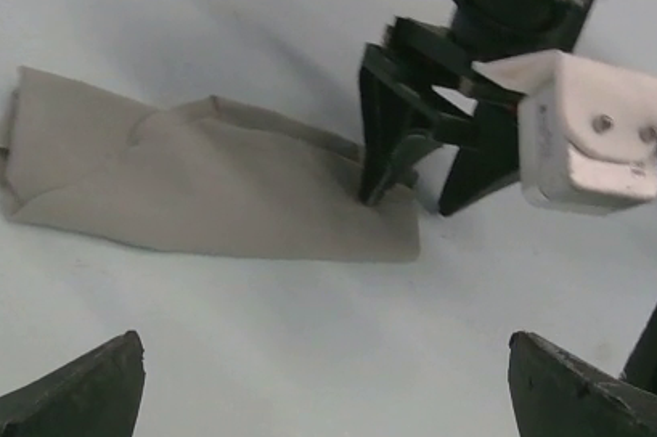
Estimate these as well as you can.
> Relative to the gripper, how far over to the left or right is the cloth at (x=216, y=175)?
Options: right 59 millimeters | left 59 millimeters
left 59 millimeters
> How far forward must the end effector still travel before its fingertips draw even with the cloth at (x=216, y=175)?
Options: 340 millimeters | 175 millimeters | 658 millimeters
175 millimeters
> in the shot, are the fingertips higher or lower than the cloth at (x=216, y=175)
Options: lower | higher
lower
